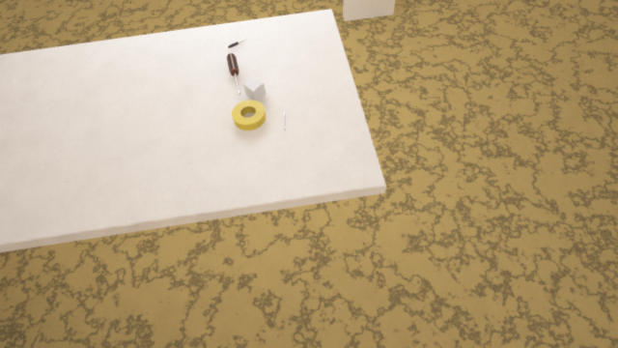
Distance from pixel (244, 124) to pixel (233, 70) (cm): 17.0
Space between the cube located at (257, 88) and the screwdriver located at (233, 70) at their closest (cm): 1.1
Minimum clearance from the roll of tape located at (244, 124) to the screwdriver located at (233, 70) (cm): 3.3
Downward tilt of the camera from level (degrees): 56
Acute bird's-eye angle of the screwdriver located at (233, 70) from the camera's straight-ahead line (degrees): 10
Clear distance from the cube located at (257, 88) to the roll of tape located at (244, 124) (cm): 1.3
